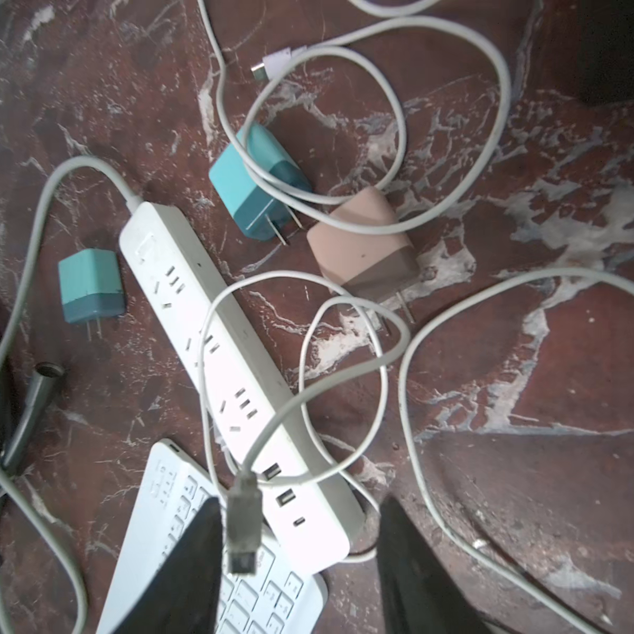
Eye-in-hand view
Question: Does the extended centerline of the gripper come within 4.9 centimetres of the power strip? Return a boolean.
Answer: false

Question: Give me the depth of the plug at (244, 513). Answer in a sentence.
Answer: From where the picture was taken, the plug at (244, 513) is about 7.7 centimetres away.

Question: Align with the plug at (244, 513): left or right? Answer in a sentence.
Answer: To bring the tool in line with the plug at (244, 513), nudge it left.

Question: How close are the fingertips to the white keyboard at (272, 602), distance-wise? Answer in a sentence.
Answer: From the end effector fingertips to the white keyboard it is 17.6 centimetres.

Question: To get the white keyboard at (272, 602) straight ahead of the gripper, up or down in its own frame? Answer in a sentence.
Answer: In the gripper frame, pointing straight at the white keyboard at (272, 602) requires the gripper to move down.

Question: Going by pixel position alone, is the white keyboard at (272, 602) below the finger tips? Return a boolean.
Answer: True.

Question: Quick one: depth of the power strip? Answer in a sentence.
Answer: Relative to the camera, the power strip sits at a depth of 18.2 centimetres.

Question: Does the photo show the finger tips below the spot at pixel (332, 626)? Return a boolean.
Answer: False.

